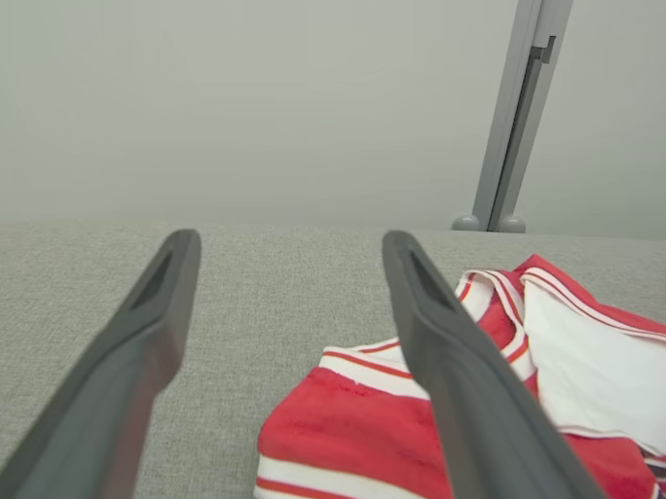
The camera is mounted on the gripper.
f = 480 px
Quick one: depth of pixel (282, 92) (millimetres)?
618 millimetres.
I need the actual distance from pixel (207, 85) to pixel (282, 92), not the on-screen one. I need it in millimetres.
100 millimetres.
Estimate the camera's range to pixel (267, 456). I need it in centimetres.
19.6 centimetres.
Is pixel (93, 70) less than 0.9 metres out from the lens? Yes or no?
Yes.
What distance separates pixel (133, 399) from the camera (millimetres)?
70 millimetres.
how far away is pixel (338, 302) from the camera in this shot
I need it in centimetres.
31.4 centimetres.
